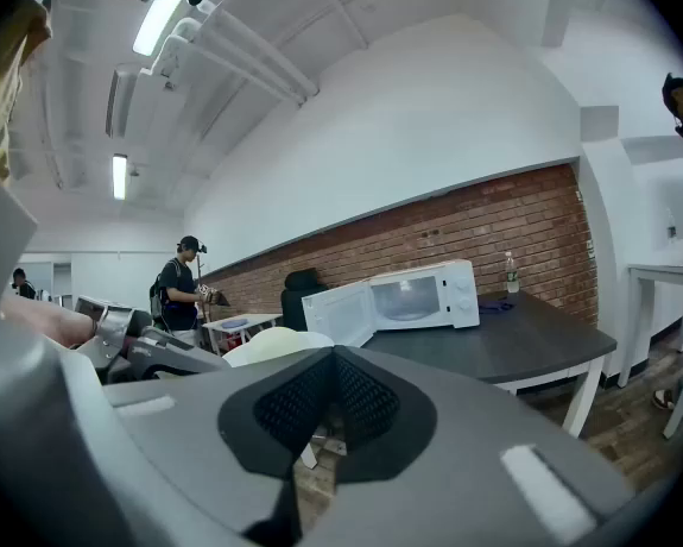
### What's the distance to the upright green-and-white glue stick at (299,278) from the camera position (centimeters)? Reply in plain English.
I can't see the upright green-and-white glue stick here.

### How far from the camera would you say the microwave is (centimeters)? Reply in plain English.
It's 80.4cm away.

### i need the depth for the spot at pixel (330,335)
Report lengths in centimeters. Reply in plain English.
Its depth is about 55.6cm.

### Do you think the spot at pixel (468,338) or the spot at pixel (226,274) is closer to the camera? Reply in plain English.
The spot at pixel (468,338) is in front.

### Of the spot at pixel (373,106) and the dish at (266,344), which is a longer way from the camera? Reply in plain English.
My answer is the spot at pixel (373,106).

